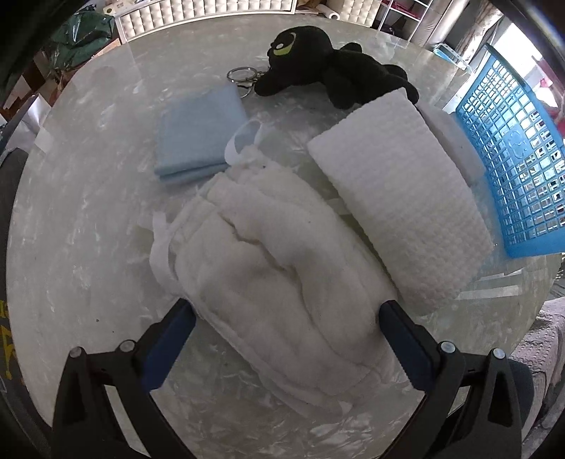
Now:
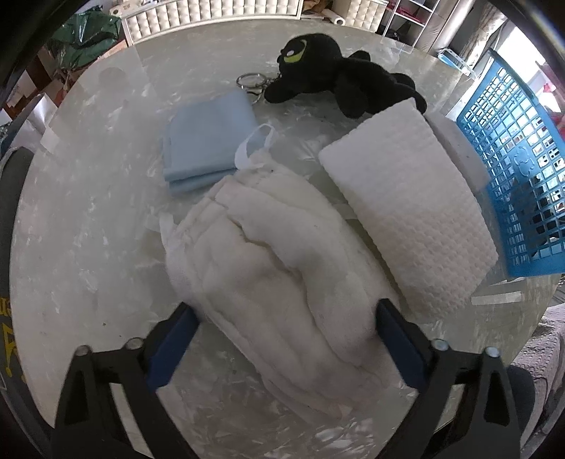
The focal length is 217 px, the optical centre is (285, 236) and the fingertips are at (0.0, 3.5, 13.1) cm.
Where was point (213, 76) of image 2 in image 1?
[204, 71]
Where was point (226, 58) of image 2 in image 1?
[218, 53]
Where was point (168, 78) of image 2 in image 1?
[160, 74]
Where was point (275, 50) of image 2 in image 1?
[266, 44]
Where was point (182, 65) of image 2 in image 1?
[174, 62]
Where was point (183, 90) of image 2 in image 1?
[176, 86]
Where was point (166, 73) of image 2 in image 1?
[158, 70]
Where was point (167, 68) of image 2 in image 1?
[160, 64]
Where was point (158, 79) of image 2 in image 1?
[150, 76]
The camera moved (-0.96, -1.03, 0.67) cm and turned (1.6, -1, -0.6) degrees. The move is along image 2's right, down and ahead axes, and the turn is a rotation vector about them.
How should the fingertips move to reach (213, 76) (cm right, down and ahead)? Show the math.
Same point in image 1: (204, 71)
Lens distortion: too large to triangulate
Estimated depth ≈ 15.0 cm
Right of the camera ≈ -6.6 cm
Down from the camera ≈ -14.7 cm
From the fingertips = (right, down, depth) - fingertips = (-6.6, -14.7, 15.0) - (0.0, 3.5, 13.1) = (-6.6, -18.2, 1.9) cm
Is that point where the fingertips would close? no
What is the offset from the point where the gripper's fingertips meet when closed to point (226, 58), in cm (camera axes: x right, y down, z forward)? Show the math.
Same point in image 1: (218, 53)
Lens distortion: too large to triangulate
Estimated depth ≈ 15.7 cm
Right of the camera ≈ -5.9 cm
Down from the camera ≈ -18.0 cm
From the fingertips = (right, down, depth) - fingertips = (-5.9, -18.0, 15.7) - (0.0, 3.5, 13.1) = (-5.9, -21.5, 2.6) cm
Is that point where the fingertips would close? no
